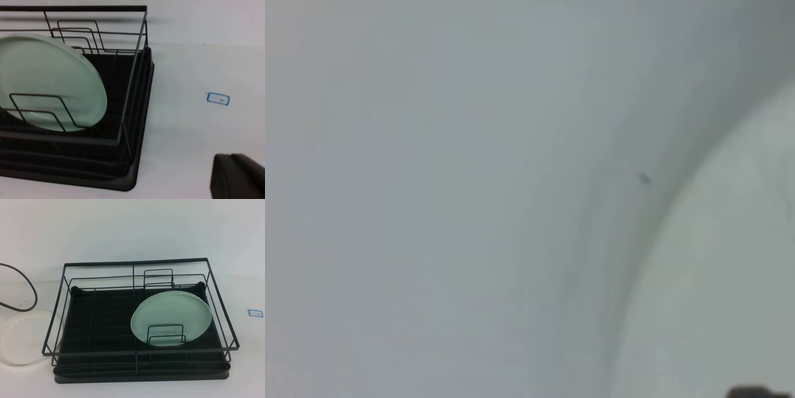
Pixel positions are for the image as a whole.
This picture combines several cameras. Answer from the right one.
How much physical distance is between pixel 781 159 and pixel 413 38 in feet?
0.36

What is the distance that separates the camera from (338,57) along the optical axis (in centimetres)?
27.1

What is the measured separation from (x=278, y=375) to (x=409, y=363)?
0.03 metres

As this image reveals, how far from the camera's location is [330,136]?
0.27 metres

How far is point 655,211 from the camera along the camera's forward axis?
10.88 inches

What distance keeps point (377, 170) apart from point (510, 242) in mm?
41

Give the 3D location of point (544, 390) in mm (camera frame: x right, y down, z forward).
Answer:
(4, 52, 263)

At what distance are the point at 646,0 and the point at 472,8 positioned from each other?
0.05 meters

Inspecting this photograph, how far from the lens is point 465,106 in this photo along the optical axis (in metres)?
0.27

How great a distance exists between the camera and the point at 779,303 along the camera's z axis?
27.7 centimetres

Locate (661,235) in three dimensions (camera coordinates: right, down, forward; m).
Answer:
(0.037, 0.010, 0.275)

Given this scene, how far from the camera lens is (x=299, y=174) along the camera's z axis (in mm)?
264

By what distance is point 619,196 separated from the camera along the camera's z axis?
27.6cm

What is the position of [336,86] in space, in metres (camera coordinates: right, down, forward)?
(-0.052, -0.030, 0.269)

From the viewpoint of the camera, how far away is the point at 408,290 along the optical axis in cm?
26.3

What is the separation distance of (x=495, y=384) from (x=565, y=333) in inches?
0.91

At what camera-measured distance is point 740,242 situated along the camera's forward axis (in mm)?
278

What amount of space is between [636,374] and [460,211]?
66 mm
